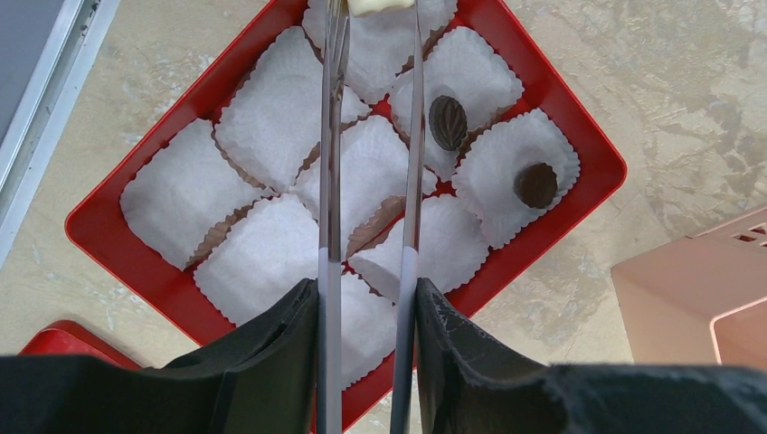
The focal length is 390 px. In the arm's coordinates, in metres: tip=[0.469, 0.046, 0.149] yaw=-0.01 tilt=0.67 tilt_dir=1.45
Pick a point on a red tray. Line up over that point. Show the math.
Red tray: pixel (578, 136)
Spot straight below the gripper: (361, 230)
Offset right in the picture ≈ 0.133 m
Offset up in the picture ≈ 0.061 m
Picture right, in the arm's axes = (cos(yaw), sin(yaw)) = (cos(-0.01), sin(-0.01)) = (1.000, -0.010)
Picture up, in the arm's axes = (-sin(yaw), cos(yaw)) = (0.010, 1.000)
Move = offset right × picture right + offset up × picture up = 0.133 × (1.000, -0.010) + 0.061 × (0.010, 1.000) = (0.134, 0.060) m
Target = tip + move = (0.469, 0.046) + (0.134, 0.060) = (0.603, 0.106) m
Distance to move = √(0.134² + 0.060²) = 0.147 m
Lined up before moving (within 0.02 m)? 0.147 ≥ 0.02, so no
